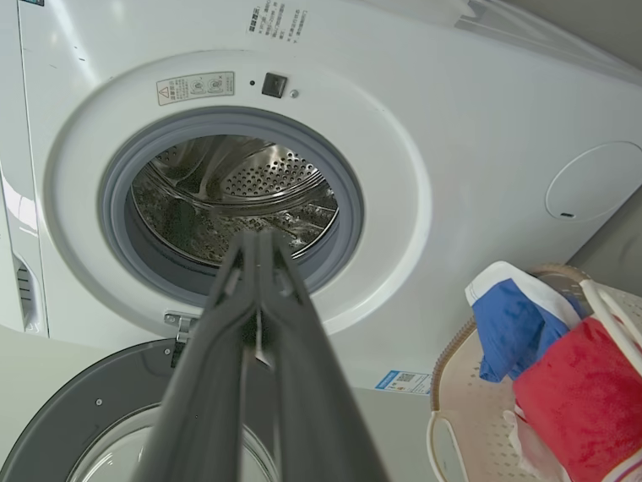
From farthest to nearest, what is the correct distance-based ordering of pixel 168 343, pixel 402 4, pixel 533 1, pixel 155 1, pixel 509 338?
pixel 533 1, pixel 168 343, pixel 509 338, pixel 402 4, pixel 155 1

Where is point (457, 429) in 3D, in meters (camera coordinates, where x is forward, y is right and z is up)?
(0.621, 0.184, -0.260)

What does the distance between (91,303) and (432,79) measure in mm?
534

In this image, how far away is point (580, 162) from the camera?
50.9 centimetres

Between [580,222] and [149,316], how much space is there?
61.7 centimetres

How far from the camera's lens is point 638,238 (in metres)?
0.574

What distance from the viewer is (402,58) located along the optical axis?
0.396 meters

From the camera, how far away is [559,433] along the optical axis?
0.491 metres

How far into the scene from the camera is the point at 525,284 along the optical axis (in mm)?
499

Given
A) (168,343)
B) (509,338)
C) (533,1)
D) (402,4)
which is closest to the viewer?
(402,4)

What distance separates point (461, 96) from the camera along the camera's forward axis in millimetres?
432

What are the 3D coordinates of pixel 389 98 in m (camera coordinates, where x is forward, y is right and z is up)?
(0.421, 0.066, 0.140)

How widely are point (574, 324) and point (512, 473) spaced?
243mm

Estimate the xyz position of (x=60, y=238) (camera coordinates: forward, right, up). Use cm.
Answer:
(50.1, -34.1, 0.2)

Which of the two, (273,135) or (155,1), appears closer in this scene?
(155,1)

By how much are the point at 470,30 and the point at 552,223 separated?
28.3 centimetres

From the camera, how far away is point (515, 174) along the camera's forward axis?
1.667 ft

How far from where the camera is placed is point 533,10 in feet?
2.632

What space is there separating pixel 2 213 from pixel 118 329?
9.79 inches

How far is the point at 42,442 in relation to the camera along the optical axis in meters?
0.503

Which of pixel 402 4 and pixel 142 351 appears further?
pixel 142 351

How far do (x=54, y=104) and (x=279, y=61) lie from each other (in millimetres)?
231

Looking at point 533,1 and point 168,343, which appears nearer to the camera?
point 168,343
